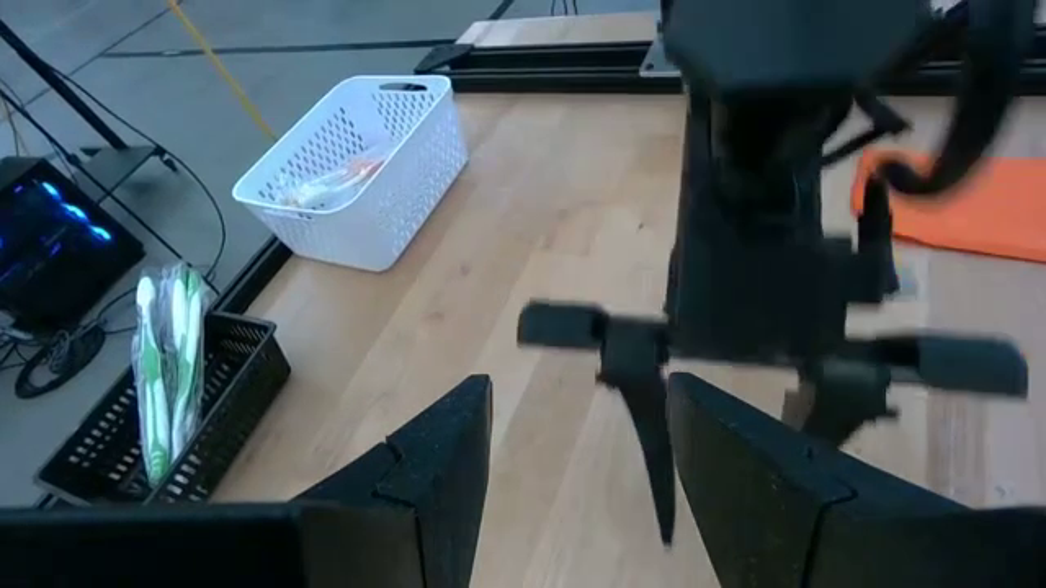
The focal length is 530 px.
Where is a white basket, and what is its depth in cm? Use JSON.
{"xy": [379, 108], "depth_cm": 56.7}
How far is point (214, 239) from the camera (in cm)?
209.4
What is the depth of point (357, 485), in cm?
6.2
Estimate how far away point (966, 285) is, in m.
0.337
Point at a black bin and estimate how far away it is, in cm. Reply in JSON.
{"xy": [92, 474], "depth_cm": 38.2}
